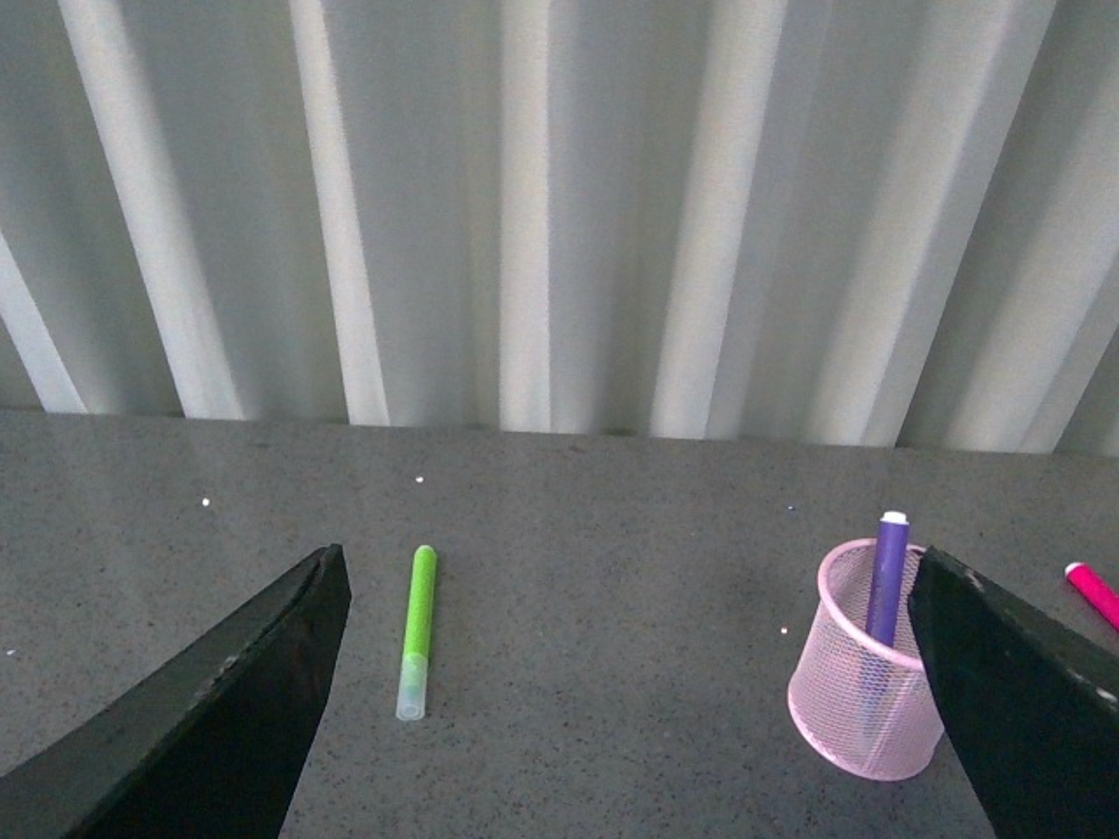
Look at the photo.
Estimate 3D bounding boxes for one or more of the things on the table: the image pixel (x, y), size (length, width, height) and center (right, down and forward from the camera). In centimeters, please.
1. green marker: [411, 698], [13.0, 1.5, 1.5], [-8.9, 13.2, 44.4] cm

